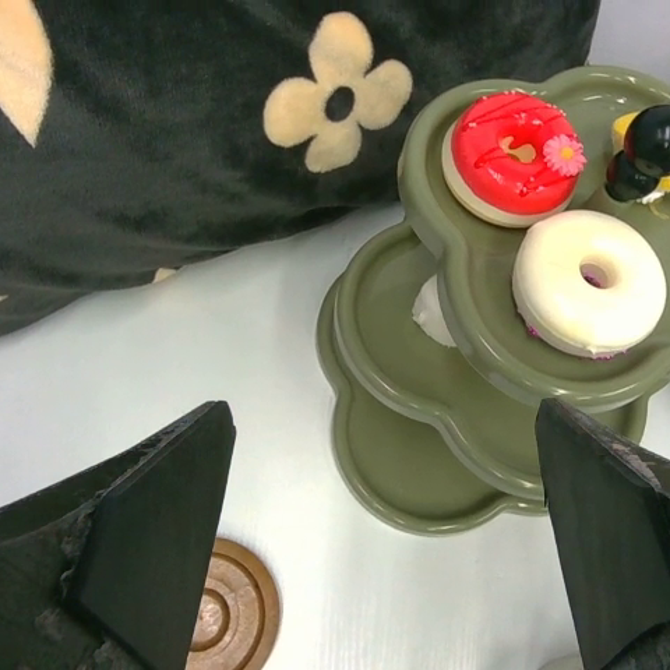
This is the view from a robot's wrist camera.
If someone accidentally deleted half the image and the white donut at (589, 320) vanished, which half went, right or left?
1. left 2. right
2. right
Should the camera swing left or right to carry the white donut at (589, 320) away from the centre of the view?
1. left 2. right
1. left
